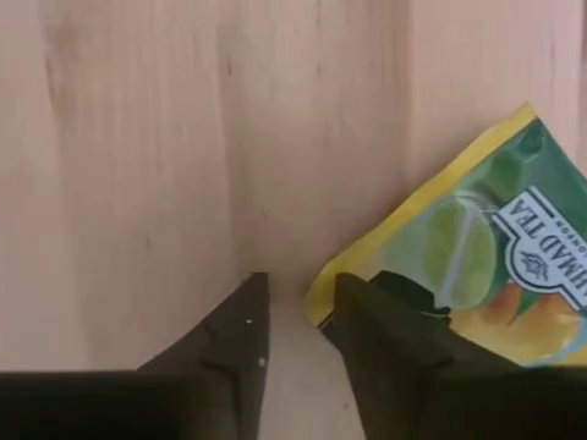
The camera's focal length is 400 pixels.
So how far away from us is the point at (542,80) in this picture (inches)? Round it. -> 4
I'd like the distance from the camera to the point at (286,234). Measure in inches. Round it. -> 4
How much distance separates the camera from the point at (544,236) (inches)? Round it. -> 4
